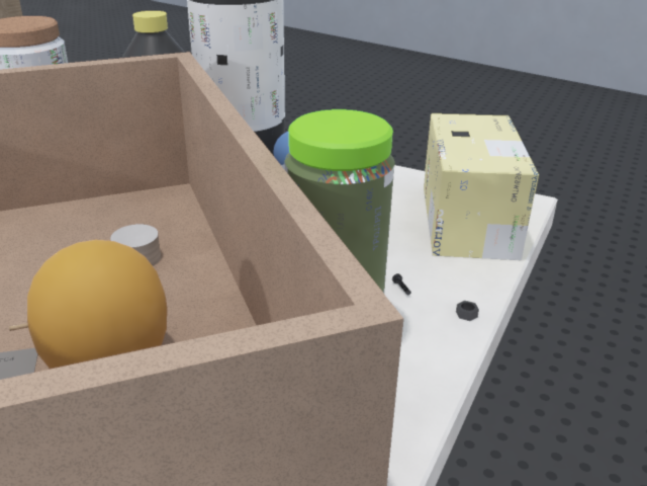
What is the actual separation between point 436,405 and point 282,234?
0.437 feet

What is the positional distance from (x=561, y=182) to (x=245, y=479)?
2.19 meters

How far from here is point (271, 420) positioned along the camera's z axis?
0.758 ft

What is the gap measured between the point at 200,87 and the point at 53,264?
0.19 meters

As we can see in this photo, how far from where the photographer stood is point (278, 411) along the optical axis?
23.0cm

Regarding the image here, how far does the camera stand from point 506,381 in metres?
1.38

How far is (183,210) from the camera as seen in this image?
1.802 feet

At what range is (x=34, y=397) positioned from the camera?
0.628ft

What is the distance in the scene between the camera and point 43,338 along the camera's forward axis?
321mm

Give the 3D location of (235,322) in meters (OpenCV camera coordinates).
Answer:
(-0.058, 0.052, 0.416)

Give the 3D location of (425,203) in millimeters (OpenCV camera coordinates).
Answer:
(89, -35, 574)

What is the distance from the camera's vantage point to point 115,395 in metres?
0.20

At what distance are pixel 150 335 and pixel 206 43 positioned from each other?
32.7 centimetres

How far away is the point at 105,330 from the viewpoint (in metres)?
0.32

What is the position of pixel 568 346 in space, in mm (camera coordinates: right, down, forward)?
(551, 234, 1485)

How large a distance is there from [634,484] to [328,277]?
1.13m

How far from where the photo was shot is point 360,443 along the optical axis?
25.5cm
